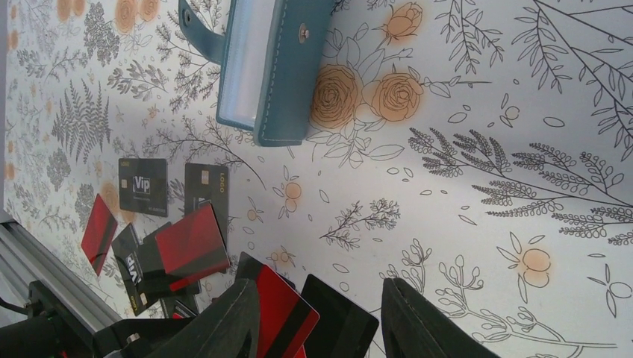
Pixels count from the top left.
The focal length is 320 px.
### Which sideways direction, left or right, would bring the gripper nearer to the red credit card @ (101, 221) as the camera sees it?
left

### Turning the photo upside down by flipping it top to bottom, on which side would the red credit card @ (101, 221) appear, right or left?
left

### Would the centre of the photo get closer to the glossy black card @ (141, 171) if the glossy black card @ (141, 171) were nudged slightly leftward?
no

